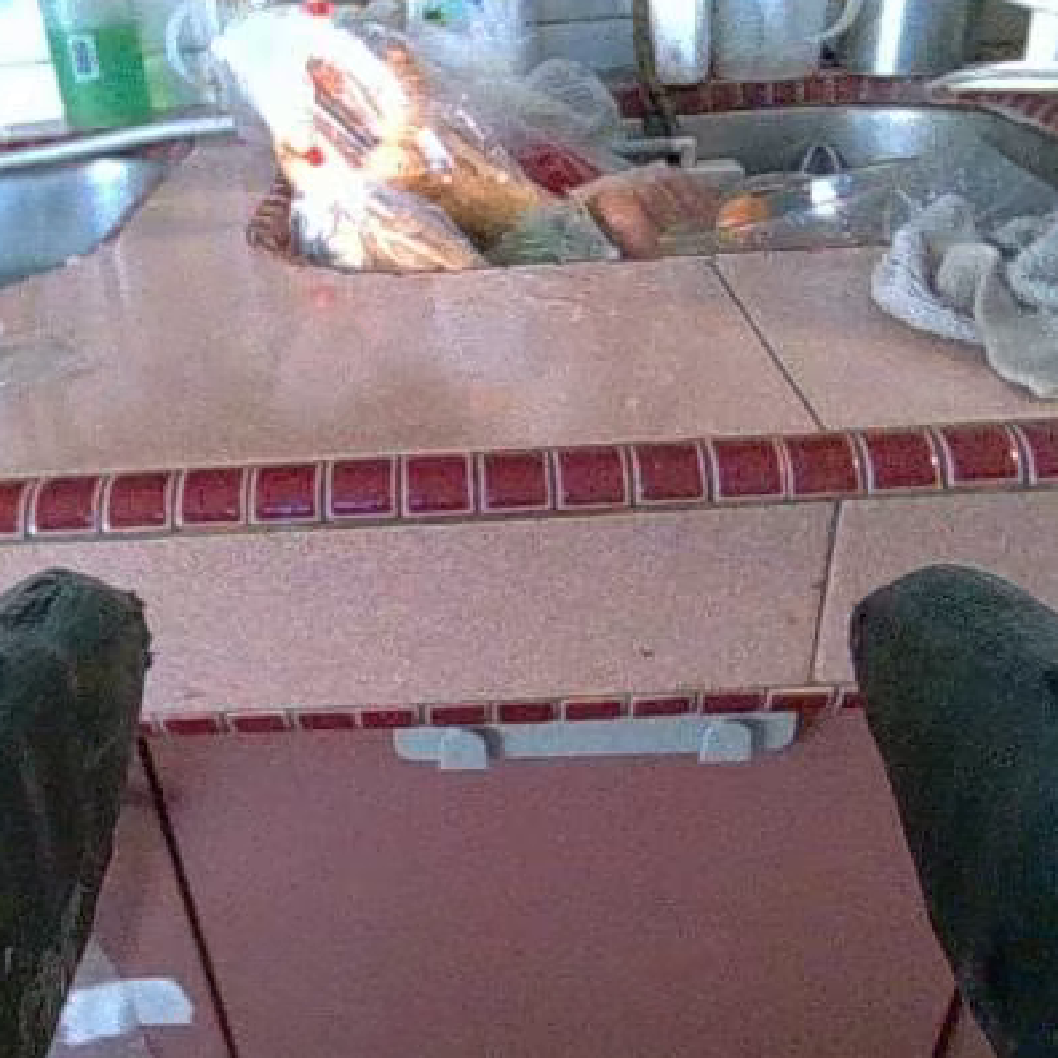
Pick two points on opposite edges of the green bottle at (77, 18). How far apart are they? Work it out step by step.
True size ≈ 5.8 cm
Edges: (46, 25), (135, 6)
Apparent size = √((135 - 46)² + (25 - 6)²) = 91 px
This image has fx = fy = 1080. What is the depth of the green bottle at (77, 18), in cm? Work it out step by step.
Depth = focal length × true size / apparent size = 1080 × 5.8 / 91 = 68.8 cm
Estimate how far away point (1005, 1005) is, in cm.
7.6
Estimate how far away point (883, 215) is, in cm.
43.0
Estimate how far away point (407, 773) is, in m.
0.390
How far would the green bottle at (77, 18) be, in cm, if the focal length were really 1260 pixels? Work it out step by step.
Depth = focal length × true size / apparent size = 1260 × 5.8 / 91 = 80.3 cm
